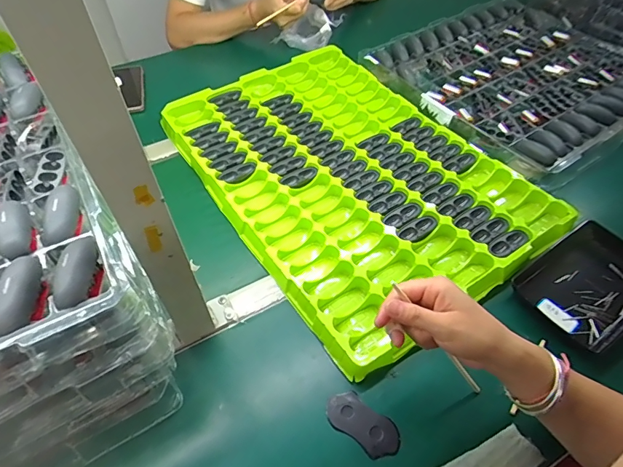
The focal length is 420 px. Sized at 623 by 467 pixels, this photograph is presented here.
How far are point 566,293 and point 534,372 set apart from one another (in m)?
0.215

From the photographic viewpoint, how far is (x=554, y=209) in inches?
23.46

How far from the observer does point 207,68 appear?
1.011 meters

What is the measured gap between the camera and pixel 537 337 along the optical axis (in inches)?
19.61

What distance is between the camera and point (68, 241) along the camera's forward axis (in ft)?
1.157

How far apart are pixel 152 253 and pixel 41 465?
0.235 metres

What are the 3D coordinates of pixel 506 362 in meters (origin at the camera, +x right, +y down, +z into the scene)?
(0.171, 0.114, 0.366)

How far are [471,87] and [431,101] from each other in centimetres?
10.2

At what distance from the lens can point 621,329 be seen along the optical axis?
0.499m

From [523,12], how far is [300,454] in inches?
39.89

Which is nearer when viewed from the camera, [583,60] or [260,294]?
[260,294]

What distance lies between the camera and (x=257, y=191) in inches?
25.84

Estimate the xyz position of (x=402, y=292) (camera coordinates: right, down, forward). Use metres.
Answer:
(0.083, 0.054, 0.377)

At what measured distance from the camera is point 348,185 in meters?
0.645

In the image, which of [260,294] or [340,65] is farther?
[340,65]

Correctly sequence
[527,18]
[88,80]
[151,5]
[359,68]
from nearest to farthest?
[88,80] → [359,68] → [527,18] → [151,5]

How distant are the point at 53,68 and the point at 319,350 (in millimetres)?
381

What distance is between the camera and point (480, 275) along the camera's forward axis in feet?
1.724

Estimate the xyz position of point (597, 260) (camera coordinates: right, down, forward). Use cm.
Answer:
(38.1, 3.5, 55.6)

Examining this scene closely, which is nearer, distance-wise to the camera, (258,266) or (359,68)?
(258,266)

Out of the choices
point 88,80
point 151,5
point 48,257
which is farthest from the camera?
point 151,5

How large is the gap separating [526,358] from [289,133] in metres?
0.502

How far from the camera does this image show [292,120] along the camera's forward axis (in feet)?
2.412
